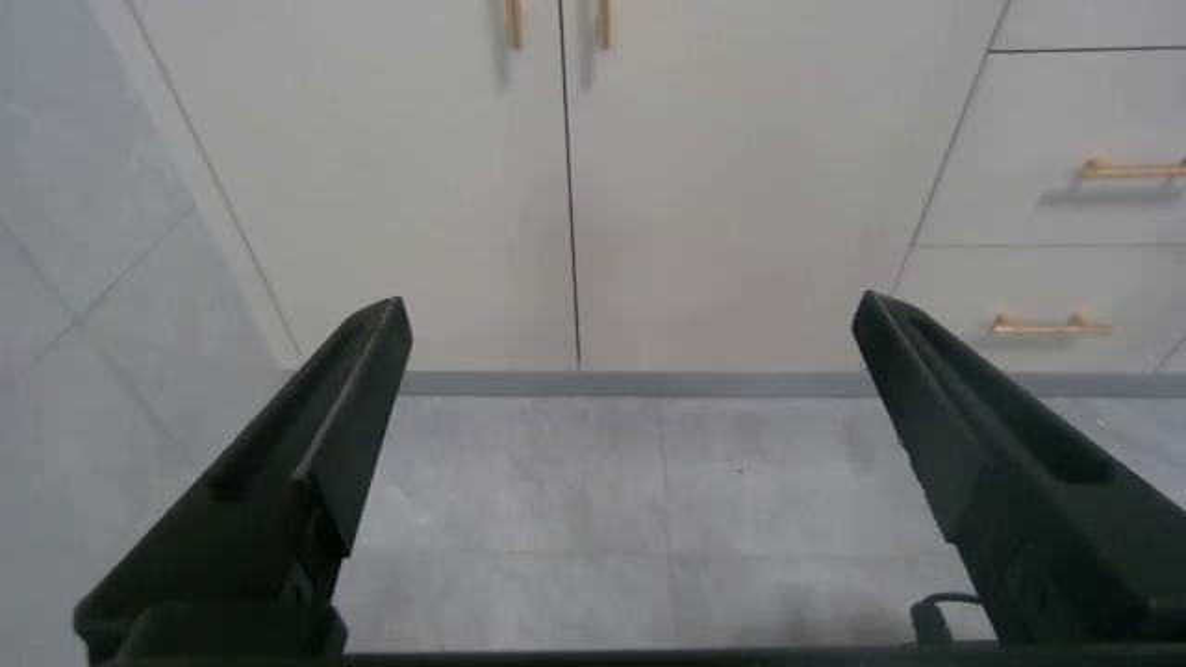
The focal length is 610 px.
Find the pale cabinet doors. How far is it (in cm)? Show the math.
Pixel: (744, 167)
Edge pixels: (573, 186), (931, 186)
Apparent size = 931 - 573 = 358 px
Real size ~ 40.4 cm
Distance from the camera = focal length * real size / apparent size = 610 * 40.4 / 358 = 68.8 cm
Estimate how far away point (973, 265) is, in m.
0.755
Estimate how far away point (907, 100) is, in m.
0.611
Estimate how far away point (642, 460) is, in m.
0.934
